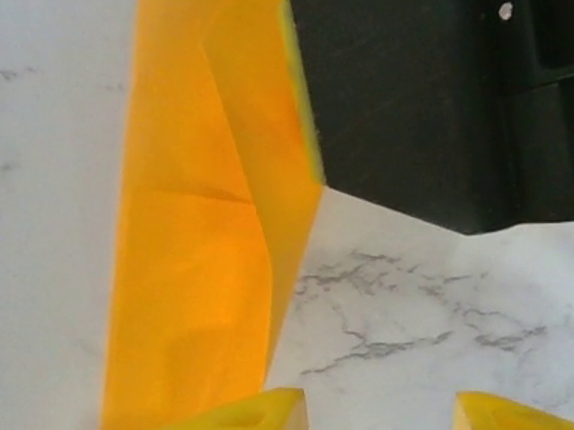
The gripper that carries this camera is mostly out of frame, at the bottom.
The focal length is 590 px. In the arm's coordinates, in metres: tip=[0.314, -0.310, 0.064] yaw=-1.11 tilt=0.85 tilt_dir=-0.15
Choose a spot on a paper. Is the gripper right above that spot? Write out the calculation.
Paper: pixel (198, 182)
Where the gripper would land: (260, 389)
Gap right in the image ≈ -0.018 m
Gap up in the image ≈ 0.048 m
Image right, in the arm's axes = (cos(yaw), sin(yaw)) = (cos(-1.11), sin(-1.11)) = (0.445, -0.896)
Image up, in the arm's axes = (-sin(yaw), cos(yaw)) = (0.896, 0.445)
Move = gap right × image right + gap up × image up = -0.018 × (0.445, -0.896) + 0.048 × (0.896, 0.445) = (0.035, 0.037) m
Target = tip + move = (0.314, -0.310) + (0.035, 0.037) = (0.349, -0.273) m
Distance to move = √(0.035² + 0.037²) = 0.051 m
Lined up (within 0.02 m)? 0.051 ≥ 0.02, so no
